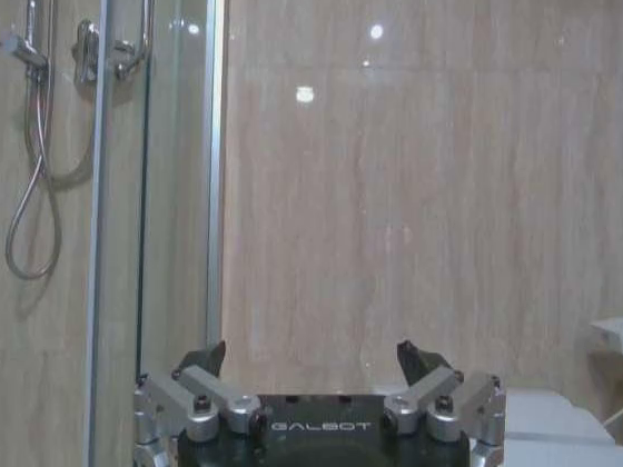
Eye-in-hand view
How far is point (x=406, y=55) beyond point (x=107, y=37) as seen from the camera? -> 49.3 centimeters
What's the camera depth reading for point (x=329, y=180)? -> 91.9 centimeters
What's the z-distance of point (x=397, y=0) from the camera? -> 95.5 centimeters
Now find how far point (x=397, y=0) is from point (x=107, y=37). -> 74.3 centimeters
